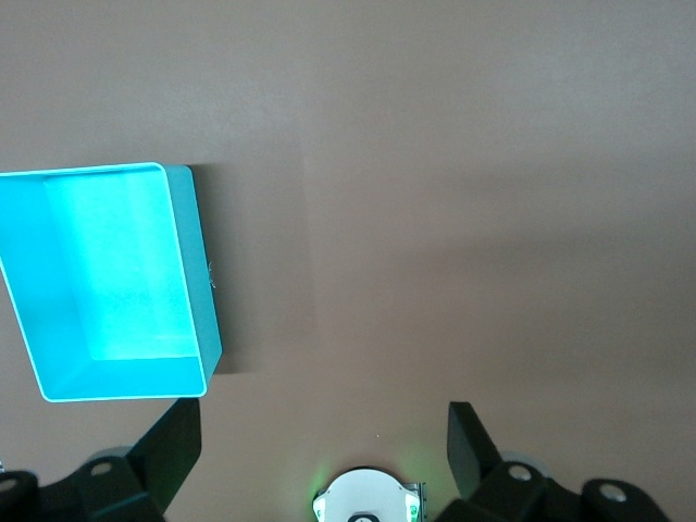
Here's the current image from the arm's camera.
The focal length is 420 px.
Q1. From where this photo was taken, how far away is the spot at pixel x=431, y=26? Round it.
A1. Roughly 54 cm.

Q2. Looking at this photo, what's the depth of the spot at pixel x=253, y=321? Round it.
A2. Roughly 66 cm.

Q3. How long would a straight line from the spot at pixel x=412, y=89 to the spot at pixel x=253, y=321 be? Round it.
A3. Roughly 41 cm.

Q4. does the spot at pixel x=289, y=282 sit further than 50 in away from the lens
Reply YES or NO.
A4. NO.

